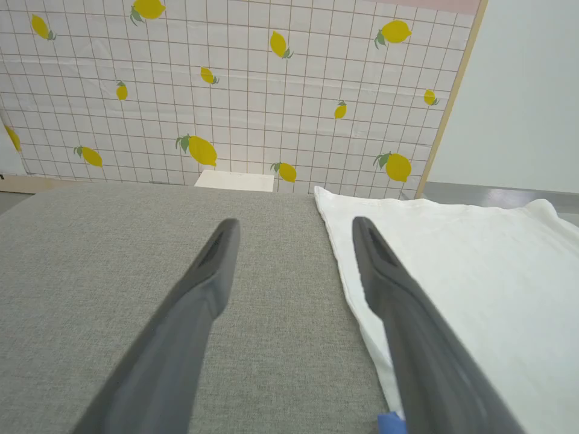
In the depth comparison of the surface at (50, 90) and the surface at (190, 226), the closer one is the surface at (190, 226).
Comparing the surface at (422, 17) and the surface at (318, 182), the more distant object is the surface at (318, 182).
The z-distance from the camera to the surface at (459, 199) is 117.9 cm.
In this image, the depth of the surface at (121, 131) is roughly 85.3 cm.
From the lens, the surface at (521, 286) is about 27.7 cm away.
